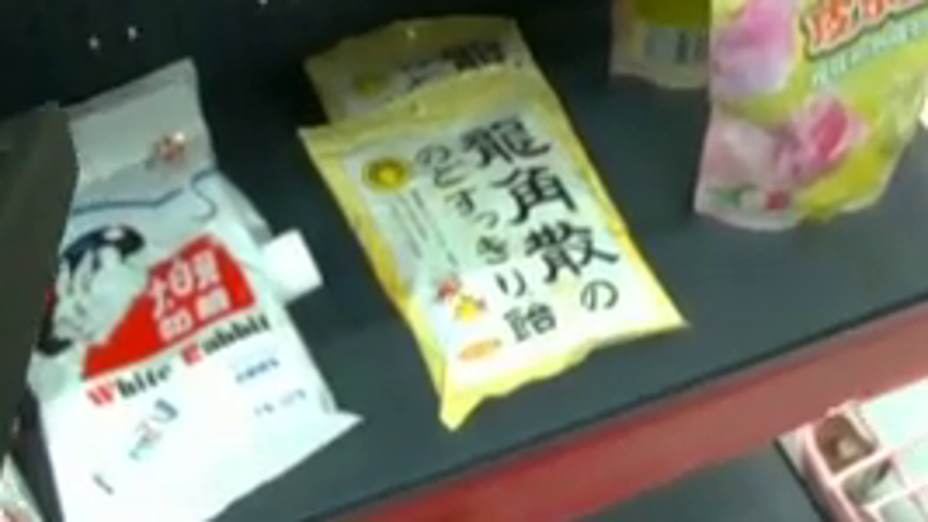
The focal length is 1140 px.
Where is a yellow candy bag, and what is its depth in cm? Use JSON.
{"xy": [523, 287], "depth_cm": 55.1}
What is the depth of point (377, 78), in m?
0.66
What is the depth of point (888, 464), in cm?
95.9
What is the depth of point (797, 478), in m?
0.92
